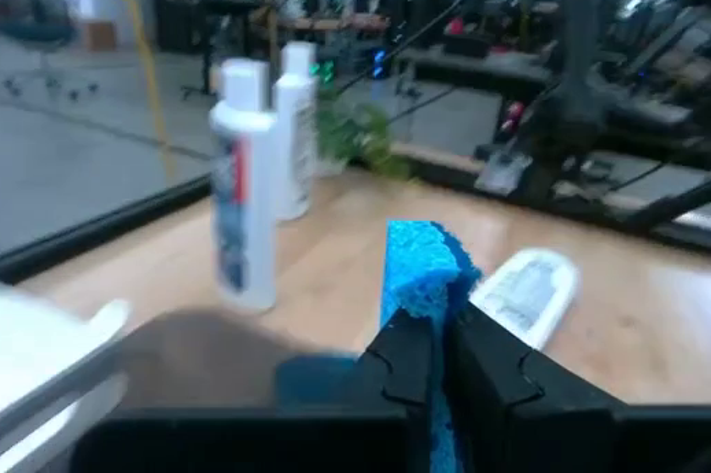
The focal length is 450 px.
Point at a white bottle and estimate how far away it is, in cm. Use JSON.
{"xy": [240, 122], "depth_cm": 28.8}
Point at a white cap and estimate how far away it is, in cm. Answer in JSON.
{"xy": [243, 73], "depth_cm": 28.4}
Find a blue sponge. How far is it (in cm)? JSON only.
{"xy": [430, 272], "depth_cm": 9.3}
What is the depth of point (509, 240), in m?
0.532
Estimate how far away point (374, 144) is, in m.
0.623
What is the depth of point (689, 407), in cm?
3.6
